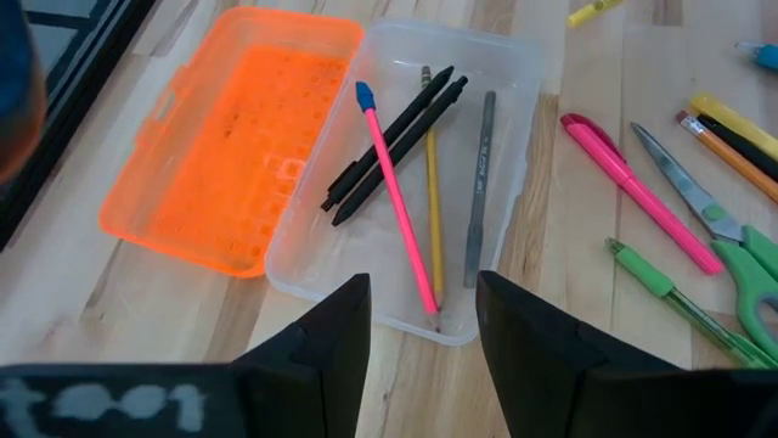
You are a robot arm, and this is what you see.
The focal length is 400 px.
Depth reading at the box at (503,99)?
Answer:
about 30.0 centimeters
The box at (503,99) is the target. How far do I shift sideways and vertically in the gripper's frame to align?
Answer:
right: 7.4 centimeters, up: 4.2 centimeters
